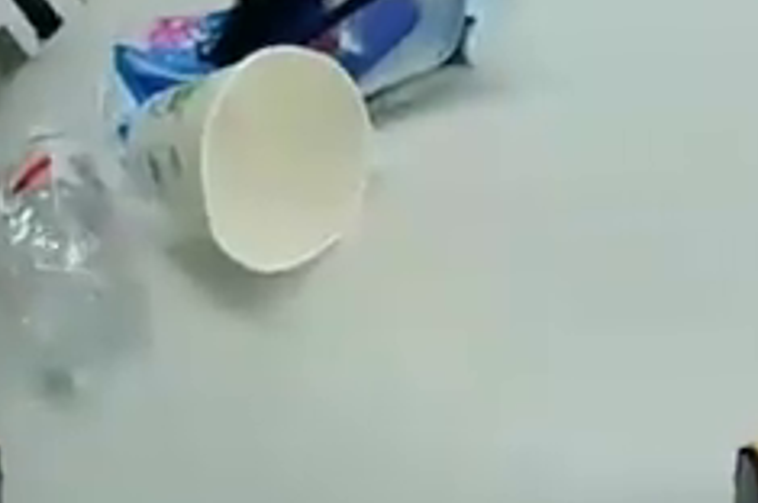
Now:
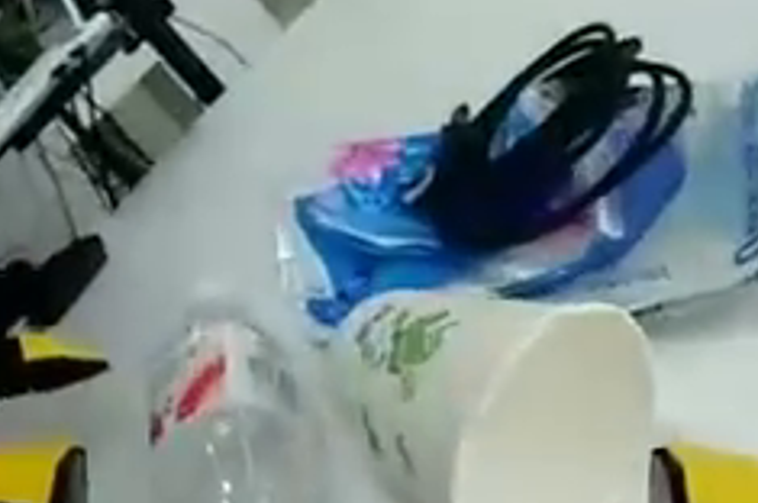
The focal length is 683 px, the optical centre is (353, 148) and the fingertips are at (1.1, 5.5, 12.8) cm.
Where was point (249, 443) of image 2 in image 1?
[63, 205]
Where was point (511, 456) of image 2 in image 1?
[248, 157]
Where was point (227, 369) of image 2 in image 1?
[52, 162]
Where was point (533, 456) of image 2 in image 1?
[269, 162]
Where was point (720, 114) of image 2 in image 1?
out of view
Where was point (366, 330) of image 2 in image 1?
[155, 100]
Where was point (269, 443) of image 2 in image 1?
[80, 208]
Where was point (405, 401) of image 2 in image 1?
[175, 125]
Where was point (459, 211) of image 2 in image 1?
[239, 46]
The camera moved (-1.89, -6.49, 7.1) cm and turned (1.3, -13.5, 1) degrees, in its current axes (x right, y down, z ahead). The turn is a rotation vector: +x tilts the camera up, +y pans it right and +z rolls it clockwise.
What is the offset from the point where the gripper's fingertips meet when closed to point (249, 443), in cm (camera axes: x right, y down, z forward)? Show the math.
Same point in image 1: (63, 205)
Lens distortion: too large to triangulate
Depth ≈ 20.5 cm
Right of the camera ≈ -3.4 cm
Down from the camera ≈ 9.6 cm
Offset = (right, down, depth) − fingertips = (-3.4, 9.6, 20.5) − (1.1, 5.5, 12.8) = (-4.5, 4.1, 7.7) cm
Between the fingers? no
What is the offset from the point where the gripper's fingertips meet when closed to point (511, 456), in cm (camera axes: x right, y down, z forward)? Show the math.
Same point in image 1: (248, 157)
Lens distortion: too large to triangulate
Depth ≈ 14.3 cm
Right of the camera ≈ 3.6 cm
Down from the camera ≈ 7.1 cm
Offset = (right, down, depth) − fingertips = (3.6, 7.1, 14.3) − (1.1, 5.5, 12.8) = (2.5, 1.6, 1.5) cm
Between the fingers? no
